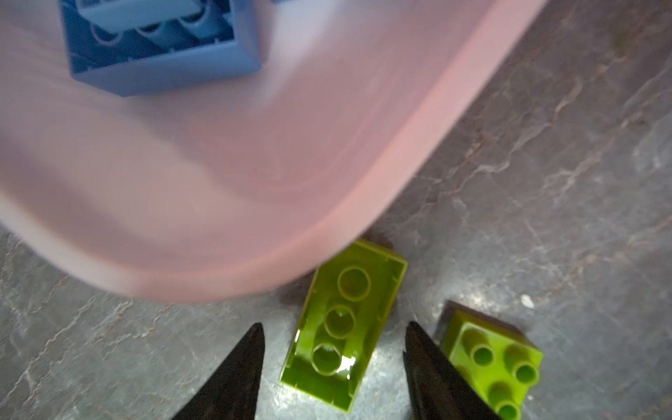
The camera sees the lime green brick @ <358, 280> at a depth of 94 mm.
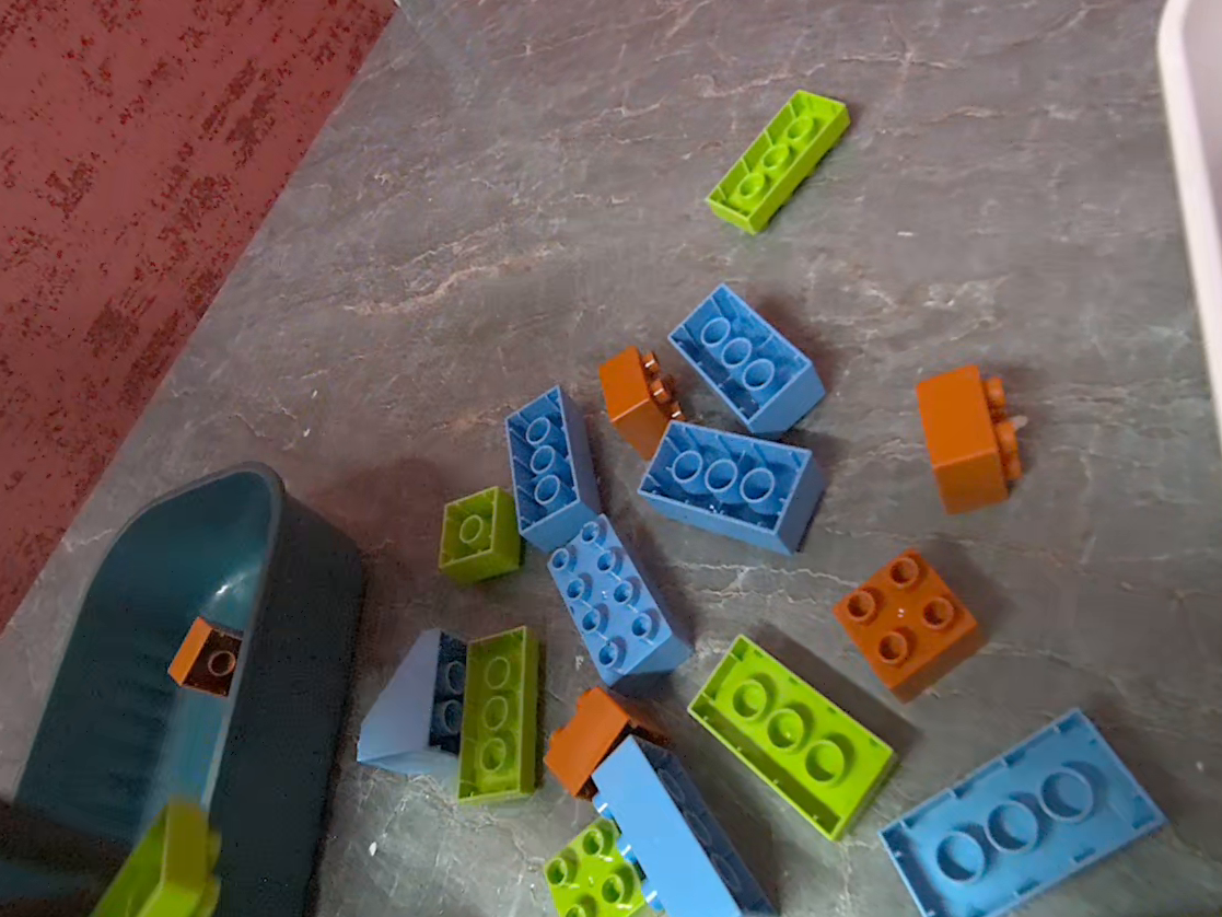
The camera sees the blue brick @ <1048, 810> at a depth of 196 mm.
